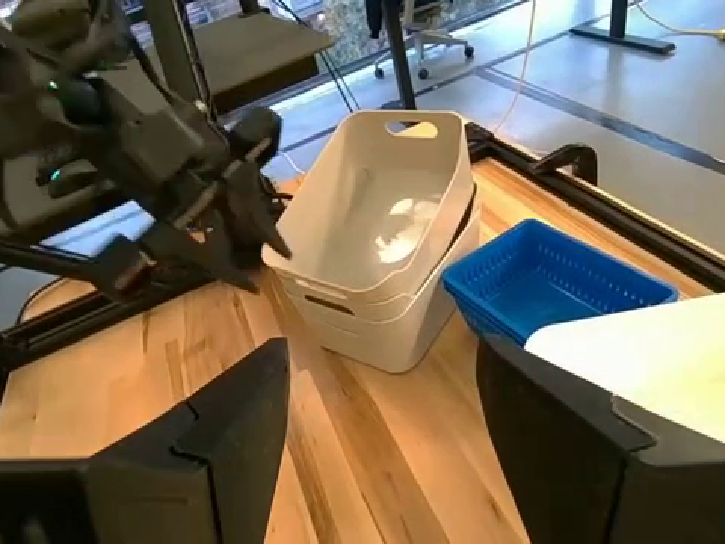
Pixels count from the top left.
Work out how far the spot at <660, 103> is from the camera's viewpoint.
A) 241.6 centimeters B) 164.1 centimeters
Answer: A
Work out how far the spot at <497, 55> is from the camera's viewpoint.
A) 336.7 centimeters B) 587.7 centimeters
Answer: A
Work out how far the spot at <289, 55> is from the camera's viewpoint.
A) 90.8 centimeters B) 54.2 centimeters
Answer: A
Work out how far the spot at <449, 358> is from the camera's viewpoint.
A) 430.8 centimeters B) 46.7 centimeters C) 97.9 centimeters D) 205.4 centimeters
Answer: B
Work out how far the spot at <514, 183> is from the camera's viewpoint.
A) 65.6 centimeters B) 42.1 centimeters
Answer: A
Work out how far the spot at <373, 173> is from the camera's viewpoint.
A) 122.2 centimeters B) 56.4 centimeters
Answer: B
